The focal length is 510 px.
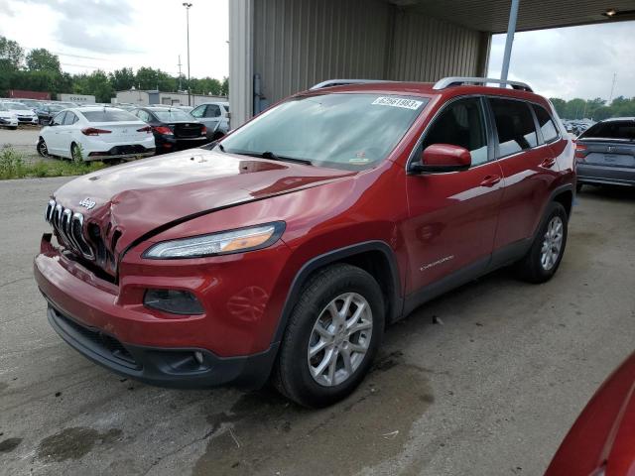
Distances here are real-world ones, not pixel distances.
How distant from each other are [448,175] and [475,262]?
0.79 meters

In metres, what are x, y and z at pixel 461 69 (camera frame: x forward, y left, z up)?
(17.97, -5.12, 5.96)

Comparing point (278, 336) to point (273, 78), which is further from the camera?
point (273, 78)

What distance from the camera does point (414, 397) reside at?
115 inches

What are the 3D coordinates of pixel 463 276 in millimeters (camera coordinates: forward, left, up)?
(3646, -1053, -275)

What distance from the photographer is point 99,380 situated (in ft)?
9.97

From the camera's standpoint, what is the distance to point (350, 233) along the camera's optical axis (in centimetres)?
262

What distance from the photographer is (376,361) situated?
10.9ft

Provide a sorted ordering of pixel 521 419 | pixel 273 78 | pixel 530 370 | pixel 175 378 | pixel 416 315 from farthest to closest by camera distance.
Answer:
1. pixel 273 78
2. pixel 416 315
3. pixel 530 370
4. pixel 521 419
5. pixel 175 378

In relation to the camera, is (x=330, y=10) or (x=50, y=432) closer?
(x=50, y=432)

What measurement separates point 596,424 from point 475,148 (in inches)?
104

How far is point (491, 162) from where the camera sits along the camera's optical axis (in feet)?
12.4

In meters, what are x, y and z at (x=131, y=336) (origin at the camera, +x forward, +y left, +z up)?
(2.20, 0.81, -0.43)

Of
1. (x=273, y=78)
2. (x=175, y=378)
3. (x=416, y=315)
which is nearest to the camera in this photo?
(x=175, y=378)

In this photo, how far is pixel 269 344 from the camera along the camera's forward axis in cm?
236

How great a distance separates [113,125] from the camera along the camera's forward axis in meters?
12.3

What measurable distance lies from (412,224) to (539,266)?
7.60 feet

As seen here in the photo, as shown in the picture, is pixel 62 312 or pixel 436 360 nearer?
pixel 62 312

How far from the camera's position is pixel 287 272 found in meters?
2.34

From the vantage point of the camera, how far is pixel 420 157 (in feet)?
10.2

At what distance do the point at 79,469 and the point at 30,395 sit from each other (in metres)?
0.80

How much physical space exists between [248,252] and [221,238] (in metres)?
0.13

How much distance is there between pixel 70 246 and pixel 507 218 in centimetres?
310
